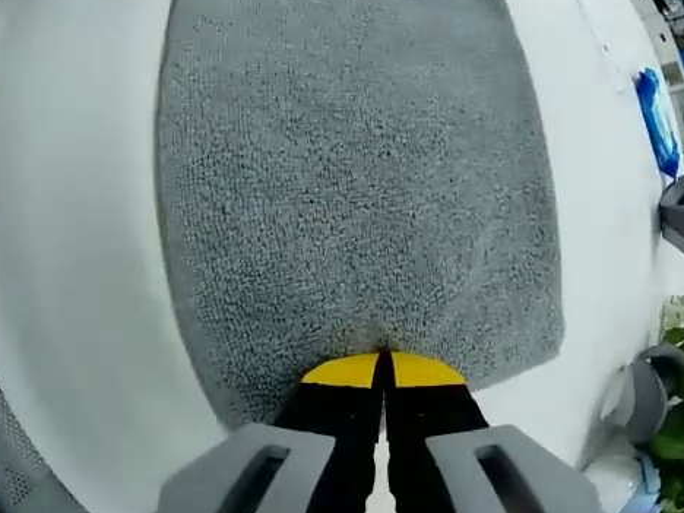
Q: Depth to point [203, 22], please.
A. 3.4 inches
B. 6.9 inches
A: A
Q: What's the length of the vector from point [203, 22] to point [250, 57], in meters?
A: 0.027 meters.
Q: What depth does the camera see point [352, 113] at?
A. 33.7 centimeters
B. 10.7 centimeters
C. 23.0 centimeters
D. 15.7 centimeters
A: B
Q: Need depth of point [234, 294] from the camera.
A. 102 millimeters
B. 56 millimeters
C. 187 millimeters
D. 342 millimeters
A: A
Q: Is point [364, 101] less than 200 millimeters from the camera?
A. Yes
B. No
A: A
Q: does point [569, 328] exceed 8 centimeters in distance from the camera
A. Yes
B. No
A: A
